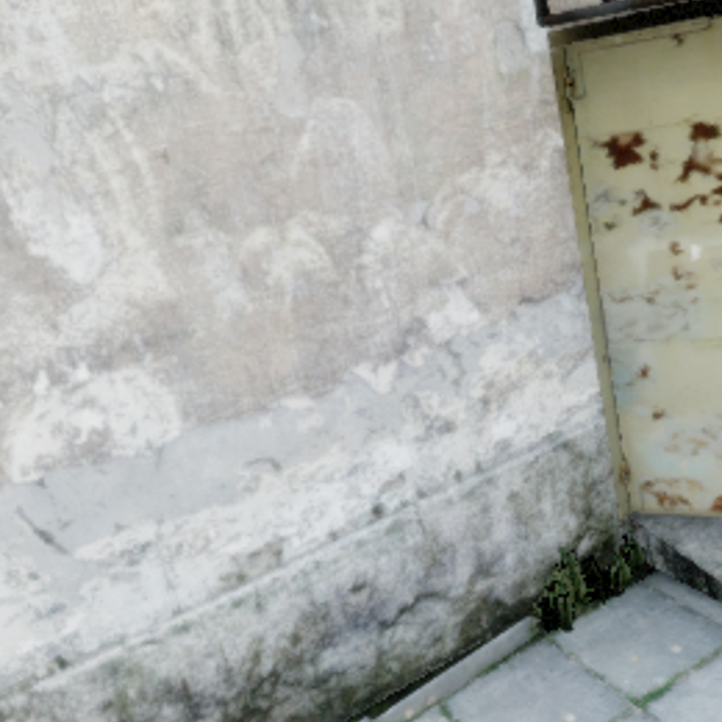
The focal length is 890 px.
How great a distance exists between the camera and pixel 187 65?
5146mm

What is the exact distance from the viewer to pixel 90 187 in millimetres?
5054

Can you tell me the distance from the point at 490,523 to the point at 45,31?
178 inches

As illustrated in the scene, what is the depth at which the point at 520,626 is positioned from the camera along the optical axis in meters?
6.89

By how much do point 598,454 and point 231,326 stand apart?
3.34m

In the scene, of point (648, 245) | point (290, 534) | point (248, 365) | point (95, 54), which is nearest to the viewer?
point (95, 54)

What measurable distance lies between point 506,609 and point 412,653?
87cm

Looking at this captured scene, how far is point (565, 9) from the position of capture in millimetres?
6235

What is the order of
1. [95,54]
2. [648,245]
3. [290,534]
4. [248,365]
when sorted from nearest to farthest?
1. [95,54]
2. [248,365]
3. [290,534]
4. [648,245]

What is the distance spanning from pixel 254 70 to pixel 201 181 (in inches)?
29.4

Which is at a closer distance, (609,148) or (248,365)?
(248,365)

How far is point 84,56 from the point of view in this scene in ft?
16.1

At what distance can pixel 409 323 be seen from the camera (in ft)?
20.2

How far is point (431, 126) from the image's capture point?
19.5 feet

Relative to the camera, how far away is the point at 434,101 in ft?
19.4

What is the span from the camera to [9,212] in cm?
490

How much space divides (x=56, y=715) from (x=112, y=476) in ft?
4.91

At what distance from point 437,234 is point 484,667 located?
10.6 feet

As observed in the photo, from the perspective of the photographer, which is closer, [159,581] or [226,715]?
[159,581]

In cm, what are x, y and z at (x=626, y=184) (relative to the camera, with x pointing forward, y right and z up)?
(644, 198, 132)

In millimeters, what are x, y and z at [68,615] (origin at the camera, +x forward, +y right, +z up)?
(5507, -1735, -1499)

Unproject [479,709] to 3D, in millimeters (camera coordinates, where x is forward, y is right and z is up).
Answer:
(6376, 850, -2436)

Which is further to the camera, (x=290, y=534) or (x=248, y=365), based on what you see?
(x=290, y=534)
